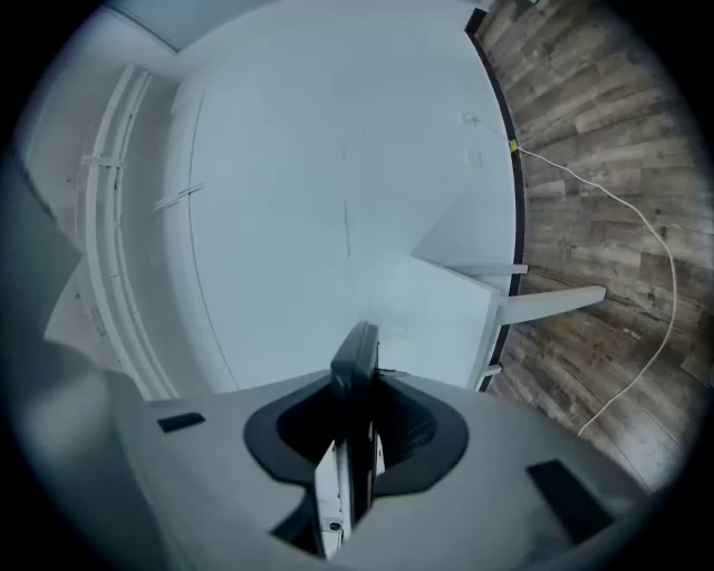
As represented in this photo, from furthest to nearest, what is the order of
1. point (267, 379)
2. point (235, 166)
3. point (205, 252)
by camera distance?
point (267, 379)
point (205, 252)
point (235, 166)

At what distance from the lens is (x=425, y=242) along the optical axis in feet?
2.726

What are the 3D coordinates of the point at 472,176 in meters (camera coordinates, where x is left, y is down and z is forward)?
(-0.616, -0.576, 0.717)

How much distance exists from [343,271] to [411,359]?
604 millimetres

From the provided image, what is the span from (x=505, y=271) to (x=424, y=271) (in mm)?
677

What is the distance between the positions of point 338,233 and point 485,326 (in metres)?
0.746

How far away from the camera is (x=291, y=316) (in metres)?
0.980

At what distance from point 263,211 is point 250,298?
1.778 ft

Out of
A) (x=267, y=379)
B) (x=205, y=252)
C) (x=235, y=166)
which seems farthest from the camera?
(x=267, y=379)

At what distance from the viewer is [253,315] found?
996 millimetres

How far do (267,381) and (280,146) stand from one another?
164.1 cm

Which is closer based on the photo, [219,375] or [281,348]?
[281,348]

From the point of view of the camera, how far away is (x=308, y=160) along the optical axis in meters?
0.747

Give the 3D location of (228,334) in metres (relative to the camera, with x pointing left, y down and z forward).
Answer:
(0.979, 0.382, 1.055)

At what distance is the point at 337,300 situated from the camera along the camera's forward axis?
3.077 ft

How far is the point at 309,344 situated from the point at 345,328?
269mm

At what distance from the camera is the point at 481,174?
70.8cm

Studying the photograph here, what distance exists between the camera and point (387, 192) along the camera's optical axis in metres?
0.777

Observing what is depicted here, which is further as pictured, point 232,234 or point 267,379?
point 267,379

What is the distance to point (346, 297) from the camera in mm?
930

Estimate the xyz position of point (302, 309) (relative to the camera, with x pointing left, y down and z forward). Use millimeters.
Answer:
(328, 156, 964)

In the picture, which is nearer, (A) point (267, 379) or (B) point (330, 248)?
(B) point (330, 248)

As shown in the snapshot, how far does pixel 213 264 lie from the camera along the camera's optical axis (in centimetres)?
92.2
